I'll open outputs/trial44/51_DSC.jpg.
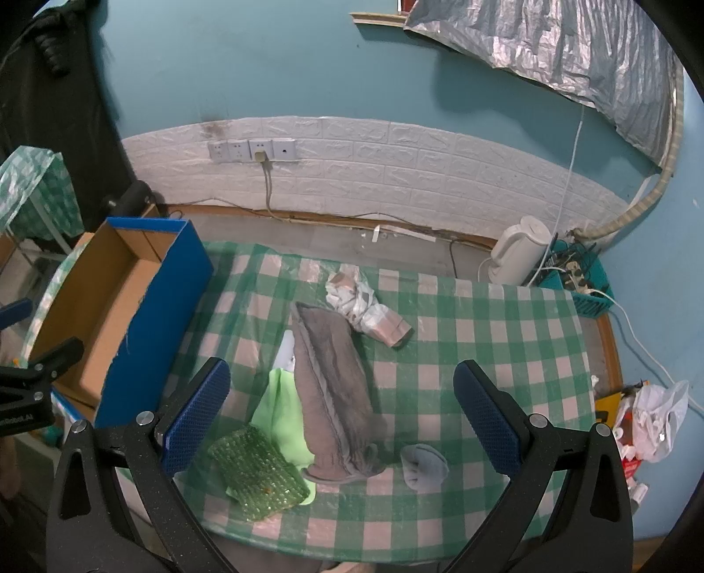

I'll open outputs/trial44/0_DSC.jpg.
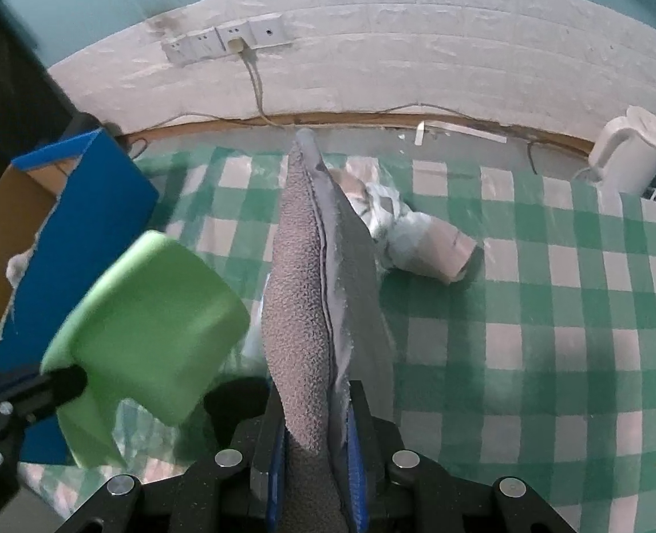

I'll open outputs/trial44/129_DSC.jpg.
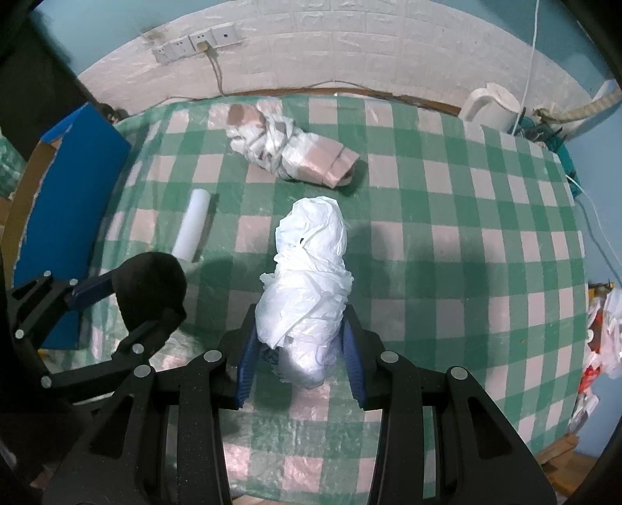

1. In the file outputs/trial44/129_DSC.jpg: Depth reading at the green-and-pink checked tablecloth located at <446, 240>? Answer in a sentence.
The camera is 19.6 cm from the green-and-pink checked tablecloth located at <446, 240>.
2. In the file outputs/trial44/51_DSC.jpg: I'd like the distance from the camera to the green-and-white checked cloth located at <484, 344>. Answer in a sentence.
The depth is 35.6 cm.
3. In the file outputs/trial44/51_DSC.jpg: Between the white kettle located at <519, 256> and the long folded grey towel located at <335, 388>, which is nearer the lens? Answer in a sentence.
The long folded grey towel is closest.
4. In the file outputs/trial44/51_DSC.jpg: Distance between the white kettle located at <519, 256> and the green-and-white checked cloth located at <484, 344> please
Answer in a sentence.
My estimate is 53.1 cm.
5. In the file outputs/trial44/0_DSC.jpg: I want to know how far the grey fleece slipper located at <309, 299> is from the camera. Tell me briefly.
Roughly 10.6 cm.
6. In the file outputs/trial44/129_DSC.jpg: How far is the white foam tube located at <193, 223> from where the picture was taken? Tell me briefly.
Around 20.4 cm.
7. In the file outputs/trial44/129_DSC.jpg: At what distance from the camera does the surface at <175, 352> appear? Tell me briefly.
About 18.3 cm from the camera.
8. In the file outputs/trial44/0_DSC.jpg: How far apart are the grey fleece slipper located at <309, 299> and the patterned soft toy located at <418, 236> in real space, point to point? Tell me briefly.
Looks like 15.6 cm.
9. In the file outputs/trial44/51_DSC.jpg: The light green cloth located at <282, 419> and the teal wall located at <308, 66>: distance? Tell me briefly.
~79.4 cm
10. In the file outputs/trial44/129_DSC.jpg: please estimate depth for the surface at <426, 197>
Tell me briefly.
20.7 cm from the camera.
